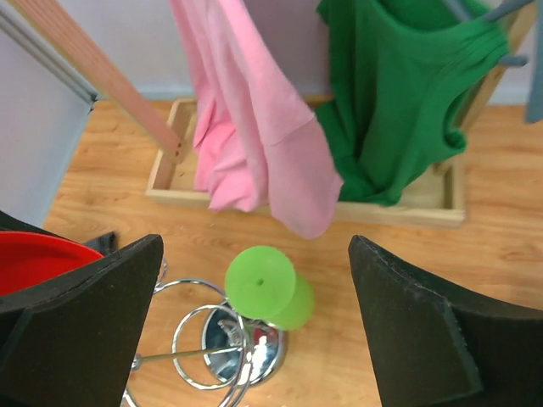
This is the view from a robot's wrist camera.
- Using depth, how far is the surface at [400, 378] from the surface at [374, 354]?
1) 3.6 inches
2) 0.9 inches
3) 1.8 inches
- 2) 0.9 inches
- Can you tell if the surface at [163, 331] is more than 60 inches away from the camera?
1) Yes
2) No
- 2) No
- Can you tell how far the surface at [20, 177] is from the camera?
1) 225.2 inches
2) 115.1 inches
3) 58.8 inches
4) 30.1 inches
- 4) 30.1 inches
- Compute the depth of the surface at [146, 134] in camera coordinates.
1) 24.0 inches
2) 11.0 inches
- 1) 24.0 inches
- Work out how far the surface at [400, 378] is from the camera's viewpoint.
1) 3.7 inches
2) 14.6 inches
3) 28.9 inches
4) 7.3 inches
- 1) 3.7 inches
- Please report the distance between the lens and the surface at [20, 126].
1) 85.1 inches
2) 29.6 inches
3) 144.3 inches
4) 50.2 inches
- 2) 29.6 inches
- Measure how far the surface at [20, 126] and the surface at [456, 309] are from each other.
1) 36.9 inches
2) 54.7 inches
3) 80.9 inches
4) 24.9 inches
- 1) 36.9 inches
